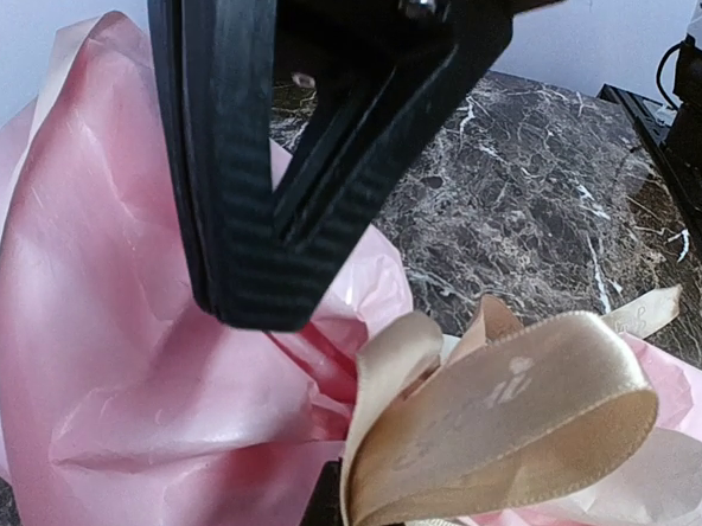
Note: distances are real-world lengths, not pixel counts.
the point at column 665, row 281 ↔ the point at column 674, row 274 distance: 1.6 cm.
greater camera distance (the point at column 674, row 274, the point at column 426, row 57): The point at column 674, row 274.
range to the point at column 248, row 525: 9.7 cm.
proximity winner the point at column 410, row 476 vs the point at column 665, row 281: The point at column 410, row 476.
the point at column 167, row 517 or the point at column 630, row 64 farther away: The point at column 630, row 64.
